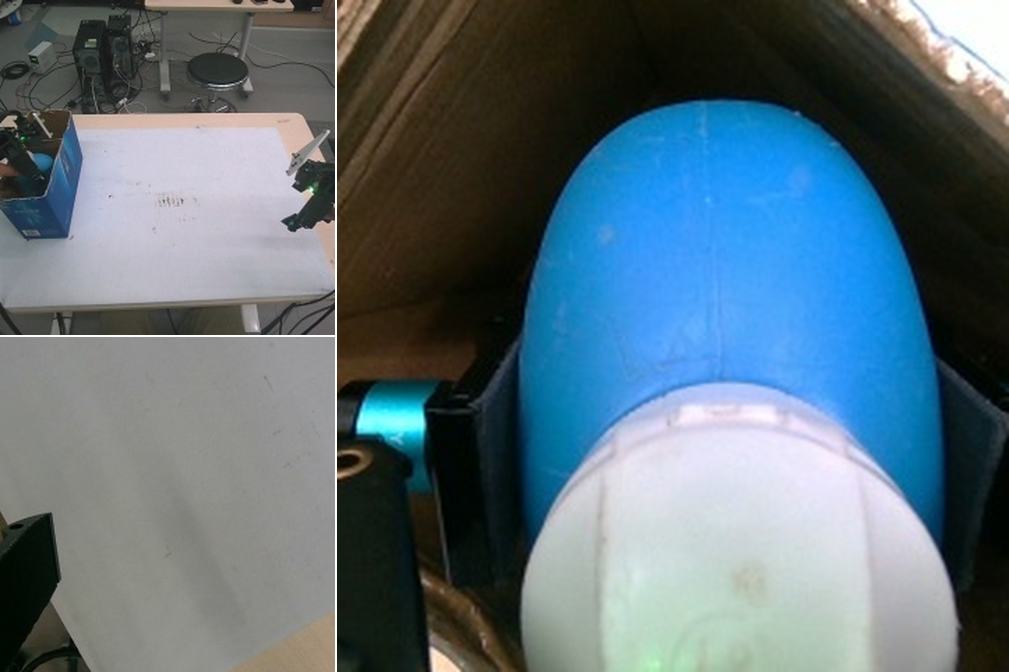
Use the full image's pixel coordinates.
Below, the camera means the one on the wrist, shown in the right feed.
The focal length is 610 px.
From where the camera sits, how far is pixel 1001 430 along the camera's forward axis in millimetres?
75

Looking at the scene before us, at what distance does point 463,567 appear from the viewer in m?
0.082

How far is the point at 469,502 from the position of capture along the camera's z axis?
0.080m

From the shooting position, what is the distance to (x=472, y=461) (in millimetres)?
77

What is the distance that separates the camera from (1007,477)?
0.078 meters
